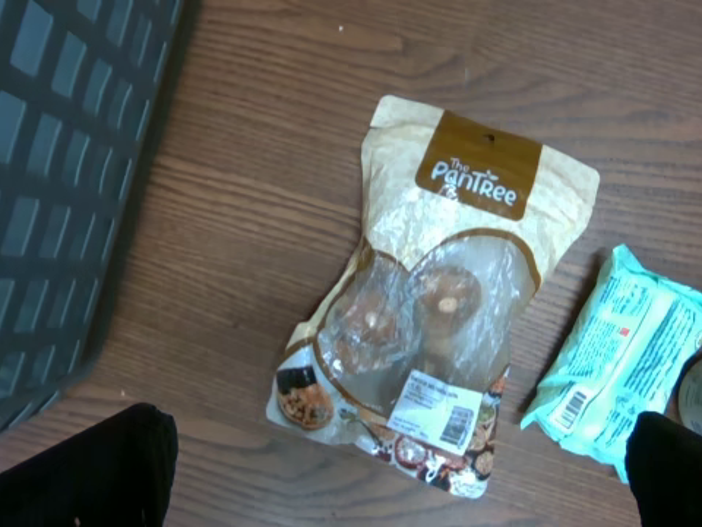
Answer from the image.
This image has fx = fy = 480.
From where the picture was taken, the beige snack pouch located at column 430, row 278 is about 28 centimetres away.
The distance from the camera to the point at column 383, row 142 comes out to 30 centimetres.
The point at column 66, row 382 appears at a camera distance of 29 centimetres.
